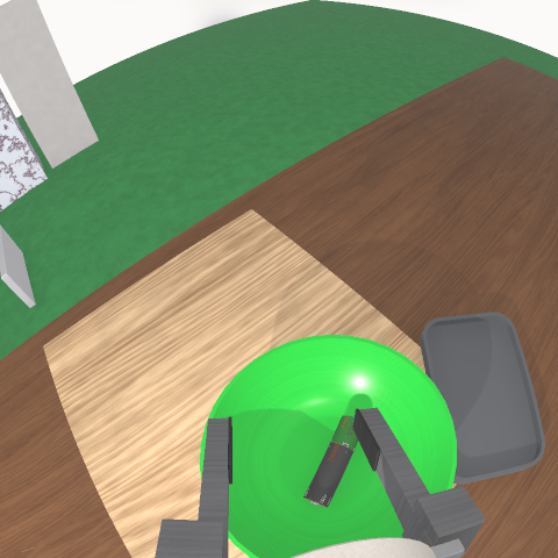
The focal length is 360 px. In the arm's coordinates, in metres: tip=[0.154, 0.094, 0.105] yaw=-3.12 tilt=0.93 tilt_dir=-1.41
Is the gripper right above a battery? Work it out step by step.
Battery: pixel (333, 464)
Spot straight below the gripper: (301, 454)
Error right in the picture ≈ 0.021 m
Error up in the picture ≈ -0.013 m
Picture right, in the arm's axes = (cos(yaw), sin(yaw)) = (cos(-3.12), sin(-3.12)) = (-1.000, -0.022)
Picture up, in the arm's axes = (-sin(yaw), cos(yaw)) = (0.022, -1.000)
Move = error right × picture right + error up × picture up = 0.021 × (-1.000, -0.022) + (-0.013) × (0.022, -1.000) = (-0.021, 0.013) m
Goal = tip + move = (0.154, 0.094) + (-0.021, 0.013) = (0.133, 0.107) m
Length of the move = √((-0.021)² + 0.013²) = 0.025 m
Lined up (within 0.02 m)? 0.025 ≥ 0.02, so no
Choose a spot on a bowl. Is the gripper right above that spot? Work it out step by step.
Bowl: pixel (299, 430)
Spot straight below the gripper: (301, 454)
Error right in the picture ≈ 0.000 m
Error up in the picture ≈ 0.019 m
Picture right, in the arm's axes = (cos(yaw), sin(yaw)) = (cos(-3.12), sin(-3.12)) = (-1.000, -0.022)
Picture up, in the arm's axes = (-sin(yaw), cos(yaw)) = (0.022, -1.000)
Move = error right × picture right + error up × picture up = 0.000 × (-1.000, -0.022) + 0.019 × (0.022, -1.000) = (0.000, -0.019) m
Goal = tip + move = (0.154, 0.094) + (0.000, -0.019) = (0.154, 0.075) m
Length of the move = √(0.000² + (-0.019)²) = 0.019 m
Lined up (within 0.02 m)? 0.019 < 0.02, so yes
